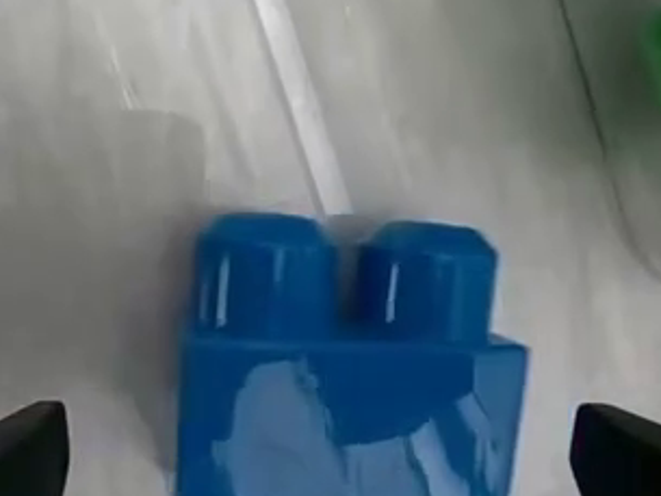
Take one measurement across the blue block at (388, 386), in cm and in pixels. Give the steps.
Actual span: about 6.8 cm
Opposite edges: (181, 379), (523, 391)
Apparent span = sqrt((523 - 181)^2 + (391 - 379)^2) = 342 px
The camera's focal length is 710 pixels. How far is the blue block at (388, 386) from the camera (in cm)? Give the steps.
Distance = focal length * actual span / apparent span = 710 * 6.8 / 342 = 14.1 cm
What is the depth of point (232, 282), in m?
0.132
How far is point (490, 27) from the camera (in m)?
0.157
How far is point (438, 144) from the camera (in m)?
0.159
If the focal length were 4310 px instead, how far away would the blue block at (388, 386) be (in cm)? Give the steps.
Distance = focal length * actual span / apparent span = 4310 * 6.8 / 342 = 85.7 cm
